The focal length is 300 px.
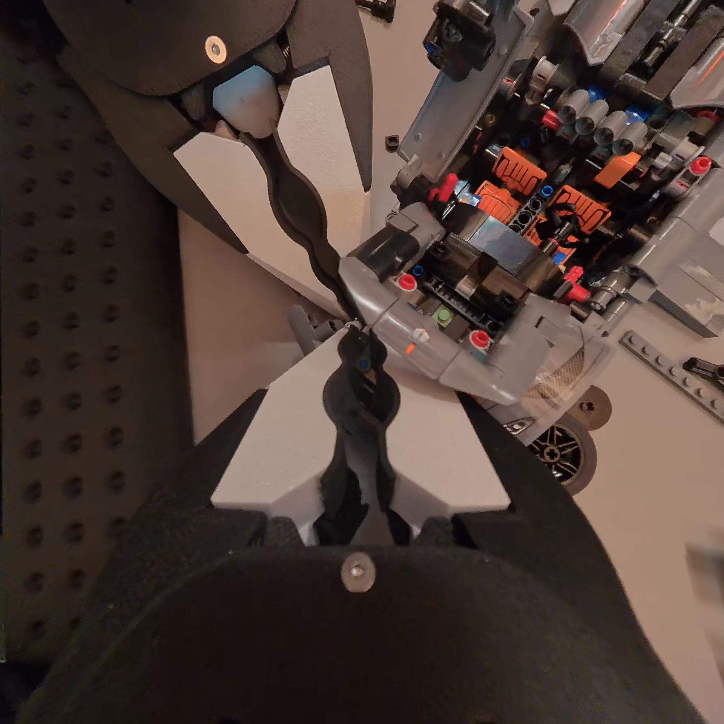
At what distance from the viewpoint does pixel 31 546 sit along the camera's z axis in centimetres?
15.1

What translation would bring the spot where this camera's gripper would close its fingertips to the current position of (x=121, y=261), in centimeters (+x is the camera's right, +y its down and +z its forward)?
(-13.3, -4.1, 1.5)

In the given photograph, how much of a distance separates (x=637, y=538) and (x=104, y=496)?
0.266 metres

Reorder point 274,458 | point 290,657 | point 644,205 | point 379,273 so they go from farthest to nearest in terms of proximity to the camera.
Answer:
point 644,205
point 379,273
point 274,458
point 290,657

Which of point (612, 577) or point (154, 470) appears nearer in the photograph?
point (612, 577)

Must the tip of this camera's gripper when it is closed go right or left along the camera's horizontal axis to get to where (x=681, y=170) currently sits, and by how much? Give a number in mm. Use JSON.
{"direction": "right", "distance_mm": 126}

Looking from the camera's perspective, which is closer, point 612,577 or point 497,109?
point 612,577

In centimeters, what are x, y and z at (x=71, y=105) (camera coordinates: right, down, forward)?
(-17.2, -15.2, 18.0)

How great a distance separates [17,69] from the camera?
7.27 inches

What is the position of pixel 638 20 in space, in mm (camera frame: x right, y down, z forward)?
(95, -117, 104)

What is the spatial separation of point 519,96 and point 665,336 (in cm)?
14.1

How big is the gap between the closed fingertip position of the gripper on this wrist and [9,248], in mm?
207

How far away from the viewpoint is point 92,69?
94 mm

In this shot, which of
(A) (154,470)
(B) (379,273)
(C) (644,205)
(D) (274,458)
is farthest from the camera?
(A) (154,470)

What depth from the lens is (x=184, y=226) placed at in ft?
0.623

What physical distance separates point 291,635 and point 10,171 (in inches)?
11.04

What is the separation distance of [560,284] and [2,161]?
31.2 cm

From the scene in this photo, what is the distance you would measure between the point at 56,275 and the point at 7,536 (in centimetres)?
13.6

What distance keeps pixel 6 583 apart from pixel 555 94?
0.336 metres

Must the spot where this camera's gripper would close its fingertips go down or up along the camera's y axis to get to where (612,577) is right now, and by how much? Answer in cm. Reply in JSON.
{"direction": "down", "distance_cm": 5.2}

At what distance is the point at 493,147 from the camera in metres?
0.145

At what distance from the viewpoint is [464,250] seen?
12.5cm

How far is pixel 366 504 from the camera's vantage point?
6.38 inches

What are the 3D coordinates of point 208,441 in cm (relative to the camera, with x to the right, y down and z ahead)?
(-3.9, 2.0, 7.7)

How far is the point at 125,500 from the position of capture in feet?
0.494

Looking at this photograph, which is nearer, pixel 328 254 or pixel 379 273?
pixel 379 273

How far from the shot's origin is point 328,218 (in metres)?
0.129
